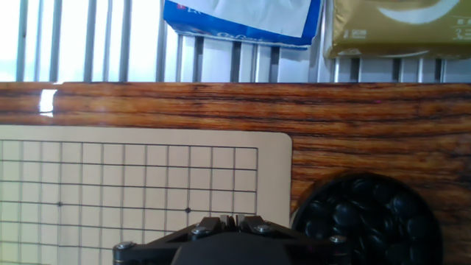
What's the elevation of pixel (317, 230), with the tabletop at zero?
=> 4.1 centimeters
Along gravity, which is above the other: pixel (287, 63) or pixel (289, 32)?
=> Pixel (289, 32)
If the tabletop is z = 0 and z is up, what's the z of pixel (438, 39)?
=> 5.6 centimeters
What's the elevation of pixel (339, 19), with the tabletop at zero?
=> 5.8 centimeters
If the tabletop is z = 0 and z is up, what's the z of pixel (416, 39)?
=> 5.6 centimeters
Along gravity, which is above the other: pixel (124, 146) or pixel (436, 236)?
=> Pixel (436, 236)
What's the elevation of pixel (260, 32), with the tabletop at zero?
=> 4.1 centimeters
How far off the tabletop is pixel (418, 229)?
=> 3.9 centimeters
